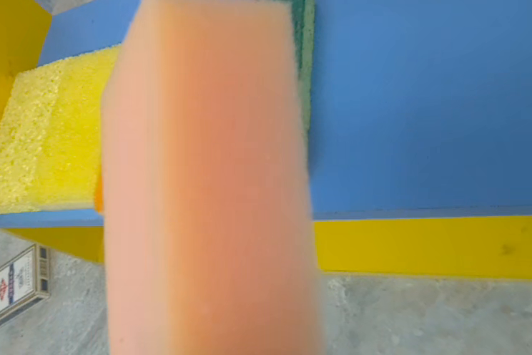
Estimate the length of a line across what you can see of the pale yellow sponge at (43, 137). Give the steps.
Real span ≈ 12.4 cm
Opposite edges: (33, 210), (55, 61)
Span in pixels = √((55 − 33)² + (210 − 61)²) = 151 px
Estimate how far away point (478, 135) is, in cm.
21.3
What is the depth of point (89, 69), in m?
0.367
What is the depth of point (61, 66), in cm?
40.1
